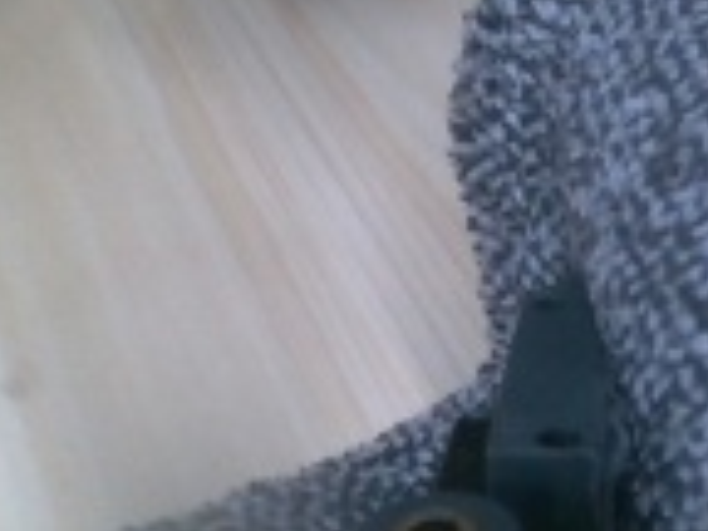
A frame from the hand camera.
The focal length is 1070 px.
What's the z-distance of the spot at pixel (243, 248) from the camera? It's 7.4 in away.
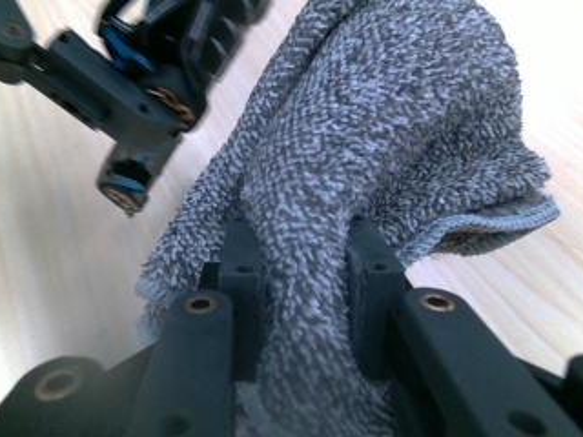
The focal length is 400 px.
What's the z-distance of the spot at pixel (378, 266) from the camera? It's 3.0 in away.
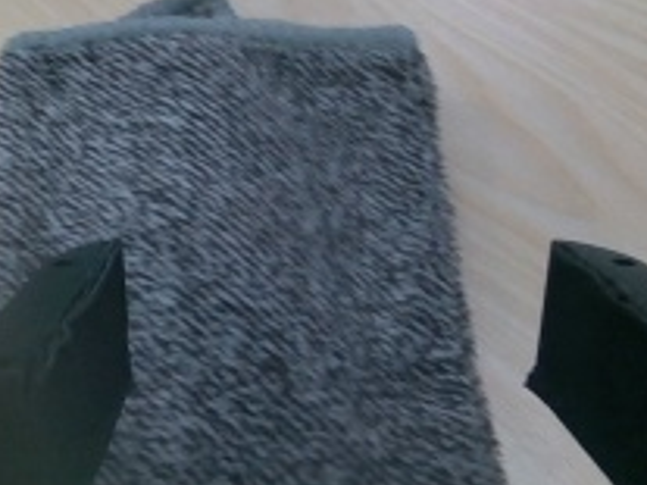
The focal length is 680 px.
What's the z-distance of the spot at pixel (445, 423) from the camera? It's 4.3 in away.
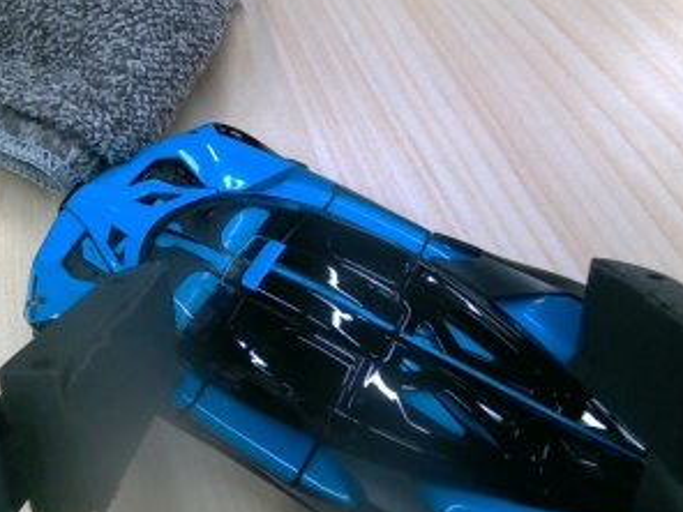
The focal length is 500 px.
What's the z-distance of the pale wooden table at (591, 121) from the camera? It's 6.4 in away.
